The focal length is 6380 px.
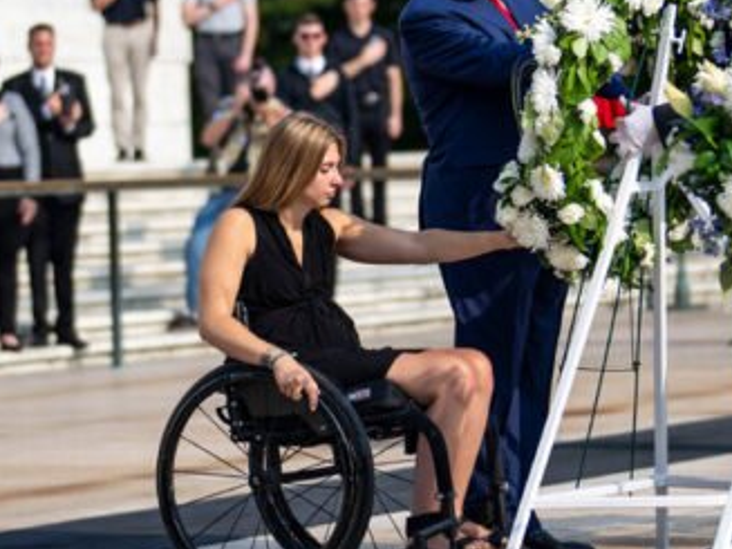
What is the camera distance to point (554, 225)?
17.4 m

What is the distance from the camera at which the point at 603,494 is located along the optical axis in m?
18.2

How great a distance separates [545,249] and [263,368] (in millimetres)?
855

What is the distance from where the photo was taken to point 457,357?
17.6 metres

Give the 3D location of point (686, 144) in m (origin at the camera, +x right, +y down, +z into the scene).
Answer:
(0.80, -0.33, 16.02)

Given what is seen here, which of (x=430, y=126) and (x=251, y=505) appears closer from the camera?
(x=430, y=126)

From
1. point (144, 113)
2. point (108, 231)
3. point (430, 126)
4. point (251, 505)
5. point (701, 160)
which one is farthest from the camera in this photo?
point (144, 113)

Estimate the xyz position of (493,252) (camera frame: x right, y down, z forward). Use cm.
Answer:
(37, -6, 1827)

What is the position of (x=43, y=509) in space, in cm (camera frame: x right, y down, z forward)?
(-116, 84, 2294)

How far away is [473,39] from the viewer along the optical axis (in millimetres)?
18253

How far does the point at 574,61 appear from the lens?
1720cm

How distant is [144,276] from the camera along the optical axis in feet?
134

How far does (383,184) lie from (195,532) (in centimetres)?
2351

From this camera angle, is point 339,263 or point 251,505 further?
point 339,263

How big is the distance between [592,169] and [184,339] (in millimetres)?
22818

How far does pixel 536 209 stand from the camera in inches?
683

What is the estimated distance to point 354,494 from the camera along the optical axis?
16.8 metres

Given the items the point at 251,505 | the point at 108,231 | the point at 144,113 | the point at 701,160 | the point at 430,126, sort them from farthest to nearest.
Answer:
the point at 144,113 > the point at 108,231 > the point at 251,505 > the point at 430,126 > the point at 701,160

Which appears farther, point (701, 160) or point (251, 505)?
point (251, 505)

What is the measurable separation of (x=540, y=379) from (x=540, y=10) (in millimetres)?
1117

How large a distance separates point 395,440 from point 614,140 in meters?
2.21

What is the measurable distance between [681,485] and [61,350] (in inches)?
798

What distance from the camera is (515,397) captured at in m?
18.9
